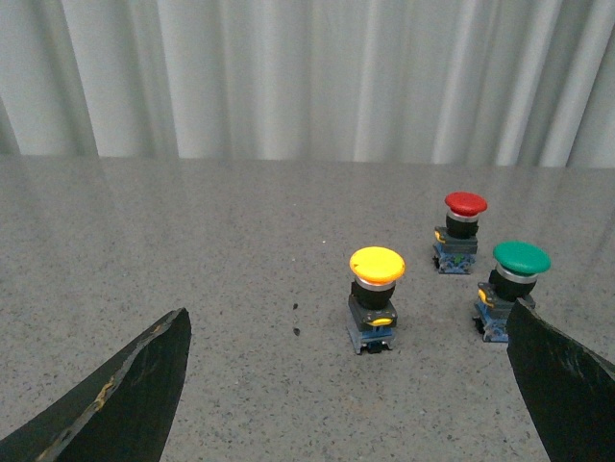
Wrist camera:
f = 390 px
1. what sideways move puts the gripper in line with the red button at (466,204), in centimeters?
Right 14.0 centimeters.
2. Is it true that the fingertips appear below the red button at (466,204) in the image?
Yes.
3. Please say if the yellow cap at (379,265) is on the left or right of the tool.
Right.
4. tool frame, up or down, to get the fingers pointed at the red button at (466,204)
Down.
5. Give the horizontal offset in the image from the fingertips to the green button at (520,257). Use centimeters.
Right 14.5 centimeters.
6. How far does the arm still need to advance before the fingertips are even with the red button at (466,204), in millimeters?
246 millimeters.
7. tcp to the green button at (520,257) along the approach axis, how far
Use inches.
6.0 inches.
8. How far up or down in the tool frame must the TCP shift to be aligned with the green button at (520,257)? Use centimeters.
Down 8.1 centimeters.
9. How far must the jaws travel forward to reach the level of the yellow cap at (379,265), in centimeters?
14.5 centimeters.
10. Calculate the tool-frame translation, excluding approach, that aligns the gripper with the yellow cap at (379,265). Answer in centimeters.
Right 4.2 centimeters and down 8.2 centimeters.
